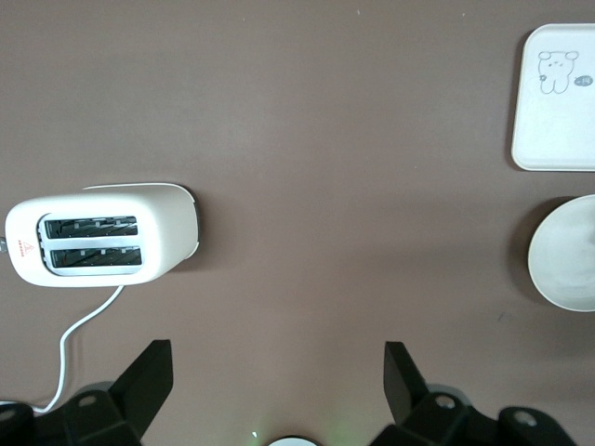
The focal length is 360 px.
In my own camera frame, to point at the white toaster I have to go up.
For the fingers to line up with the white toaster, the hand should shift 10.8 in to the left.
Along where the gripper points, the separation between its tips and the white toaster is 13.4 in.
